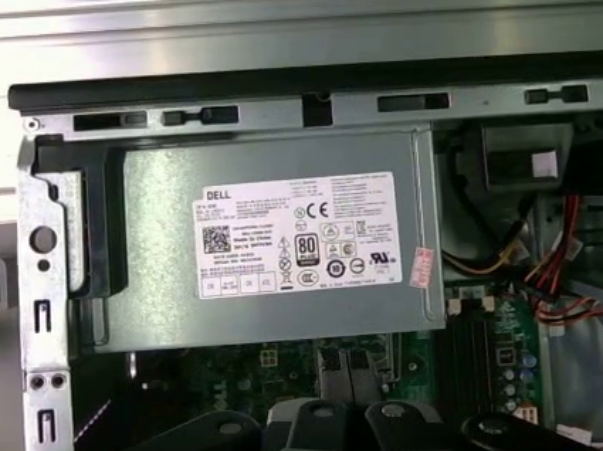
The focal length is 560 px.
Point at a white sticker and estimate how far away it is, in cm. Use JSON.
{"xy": [304, 233], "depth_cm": 21.4}
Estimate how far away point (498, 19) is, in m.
0.384
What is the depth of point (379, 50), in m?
0.380
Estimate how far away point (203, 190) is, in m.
0.214
